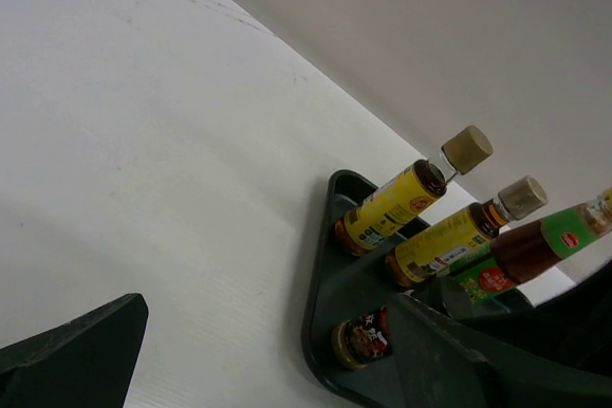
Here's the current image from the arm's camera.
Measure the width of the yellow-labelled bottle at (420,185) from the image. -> About 1.4 inches
